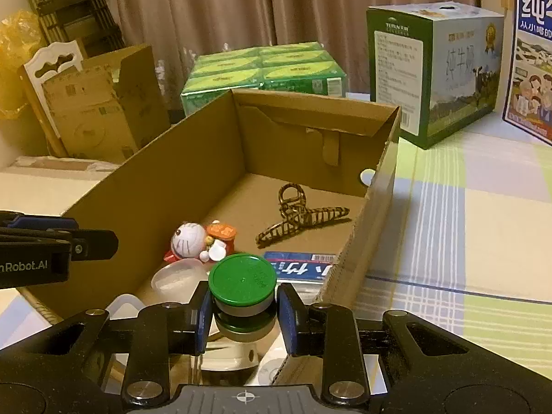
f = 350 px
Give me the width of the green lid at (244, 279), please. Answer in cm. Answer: 2.7
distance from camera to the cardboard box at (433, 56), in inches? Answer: 15.0
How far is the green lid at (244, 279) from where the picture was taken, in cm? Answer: 13.3
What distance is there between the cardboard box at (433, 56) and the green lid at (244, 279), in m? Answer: 0.424
